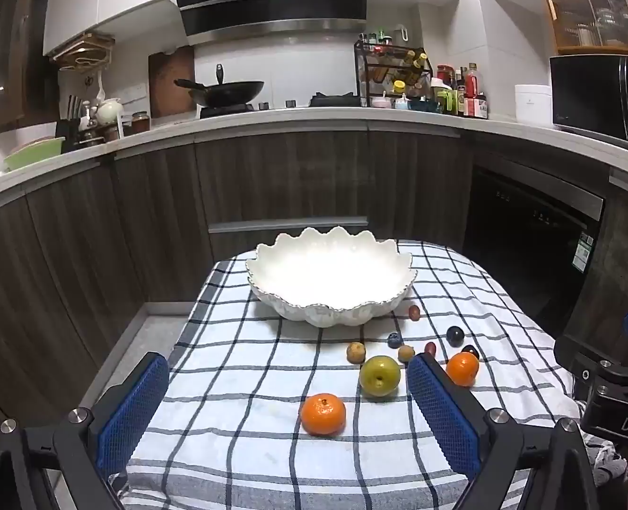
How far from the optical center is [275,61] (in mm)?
1212

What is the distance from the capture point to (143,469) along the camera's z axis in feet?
0.64

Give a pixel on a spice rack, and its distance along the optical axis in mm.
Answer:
[384,71], 1136 mm

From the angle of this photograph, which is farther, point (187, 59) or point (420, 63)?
point (187, 59)

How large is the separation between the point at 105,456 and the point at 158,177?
105.7 cm

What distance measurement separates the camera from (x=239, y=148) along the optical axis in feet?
2.94

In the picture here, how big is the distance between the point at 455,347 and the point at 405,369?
9.3 centimetres

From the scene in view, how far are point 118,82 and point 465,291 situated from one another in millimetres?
1806

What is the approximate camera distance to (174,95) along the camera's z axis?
3.984 ft

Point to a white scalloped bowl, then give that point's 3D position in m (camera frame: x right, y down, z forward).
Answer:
(329, 281), at (0.030, 0.050, 0.538)

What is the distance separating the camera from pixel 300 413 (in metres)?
0.29

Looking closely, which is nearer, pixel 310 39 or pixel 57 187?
pixel 57 187

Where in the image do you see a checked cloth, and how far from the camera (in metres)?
(244, 423), 0.271 metres

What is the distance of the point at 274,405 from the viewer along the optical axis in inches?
11.63

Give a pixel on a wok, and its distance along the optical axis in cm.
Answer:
(230, 90), 96.8 cm

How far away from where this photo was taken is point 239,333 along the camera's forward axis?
0.41m

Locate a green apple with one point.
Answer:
(380, 376)

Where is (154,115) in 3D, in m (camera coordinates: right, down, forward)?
(-0.822, -0.766, 1.248)

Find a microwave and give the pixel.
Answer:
(608, 97)

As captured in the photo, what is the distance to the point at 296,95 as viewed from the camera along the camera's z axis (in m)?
1.30

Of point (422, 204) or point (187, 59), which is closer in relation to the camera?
point (422, 204)

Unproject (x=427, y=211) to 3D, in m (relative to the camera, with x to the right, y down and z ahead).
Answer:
(0.426, -0.167, 1.024)

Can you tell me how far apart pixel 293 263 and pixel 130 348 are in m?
0.92
